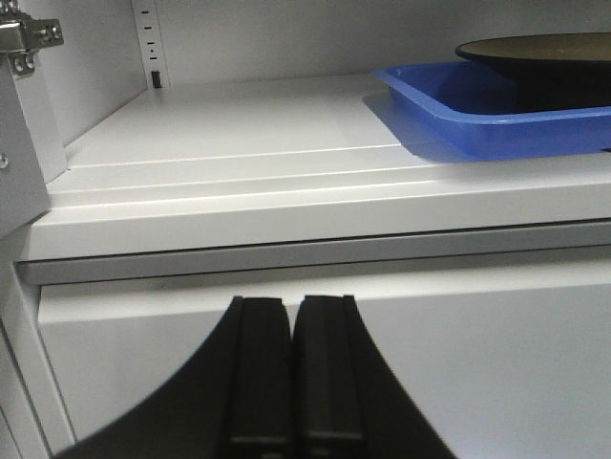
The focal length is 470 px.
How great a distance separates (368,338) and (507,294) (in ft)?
0.737

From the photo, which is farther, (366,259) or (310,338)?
(366,259)

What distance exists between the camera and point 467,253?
28.8cm

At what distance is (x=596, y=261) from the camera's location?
0.960 feet

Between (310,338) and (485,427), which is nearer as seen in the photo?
(310,338)

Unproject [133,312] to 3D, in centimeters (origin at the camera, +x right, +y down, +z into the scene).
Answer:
(-9.6, 6.1, 28.5)

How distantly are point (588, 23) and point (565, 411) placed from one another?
57.4 centimetres

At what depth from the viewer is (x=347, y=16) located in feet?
2.121

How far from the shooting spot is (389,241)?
0.281 meters

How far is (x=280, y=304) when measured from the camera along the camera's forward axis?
0.349 ft

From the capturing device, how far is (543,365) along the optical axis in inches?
12.13

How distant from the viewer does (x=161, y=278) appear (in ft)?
0.941

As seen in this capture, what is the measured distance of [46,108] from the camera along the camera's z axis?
1.009 feet

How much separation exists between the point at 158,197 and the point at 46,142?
0.087 m

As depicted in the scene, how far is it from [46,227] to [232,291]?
0.110m

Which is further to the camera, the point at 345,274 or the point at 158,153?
the point at 158,153

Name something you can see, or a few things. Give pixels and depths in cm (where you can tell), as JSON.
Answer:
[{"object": "door hinge", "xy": [24, 39], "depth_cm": 25.0}, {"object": "tray", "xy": [449, 109]}, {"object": "disk", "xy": [544, 49], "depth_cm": 48.1}, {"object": "white panel", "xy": [477, 335], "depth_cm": 29.7}]

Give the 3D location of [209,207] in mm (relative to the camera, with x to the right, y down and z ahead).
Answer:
(-48, -1, 273)
